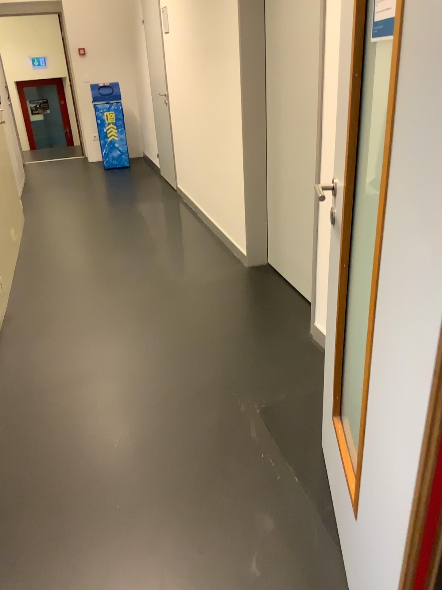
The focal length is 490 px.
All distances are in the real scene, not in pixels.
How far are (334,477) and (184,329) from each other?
4.43 ft

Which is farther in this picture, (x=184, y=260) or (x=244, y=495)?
(x=184, y=260)

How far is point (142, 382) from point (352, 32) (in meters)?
1.71

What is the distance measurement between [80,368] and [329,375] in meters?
1.34

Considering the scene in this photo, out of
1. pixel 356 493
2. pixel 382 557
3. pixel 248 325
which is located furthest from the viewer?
pixel 248 325

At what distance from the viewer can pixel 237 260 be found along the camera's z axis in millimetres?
3643

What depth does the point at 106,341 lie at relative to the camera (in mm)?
2660

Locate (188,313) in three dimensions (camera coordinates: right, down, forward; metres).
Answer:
(-0.19, 0.15, 2.90)

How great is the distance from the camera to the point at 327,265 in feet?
5.04

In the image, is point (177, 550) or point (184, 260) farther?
point (184, 260)

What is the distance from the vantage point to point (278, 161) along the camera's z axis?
9.85ft

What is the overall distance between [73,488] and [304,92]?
2126 mm

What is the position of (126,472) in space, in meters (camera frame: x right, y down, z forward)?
(-0.35, 0.68, 1.80)

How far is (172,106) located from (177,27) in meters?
0.80

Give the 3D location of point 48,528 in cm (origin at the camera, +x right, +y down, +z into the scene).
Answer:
(-56, 78, 160)

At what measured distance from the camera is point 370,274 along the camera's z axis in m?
1.00

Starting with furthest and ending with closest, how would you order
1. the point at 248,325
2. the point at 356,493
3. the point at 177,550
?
1. the point at 248,325
2. the point at 177,550
3. the point at 356,493

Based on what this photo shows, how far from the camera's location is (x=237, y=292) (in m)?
3.12

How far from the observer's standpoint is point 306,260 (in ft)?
9.56

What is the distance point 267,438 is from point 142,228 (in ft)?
9.36

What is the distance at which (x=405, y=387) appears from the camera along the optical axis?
2.52 feet

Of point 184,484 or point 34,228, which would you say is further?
point 34,228

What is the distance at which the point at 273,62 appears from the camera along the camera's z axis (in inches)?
112
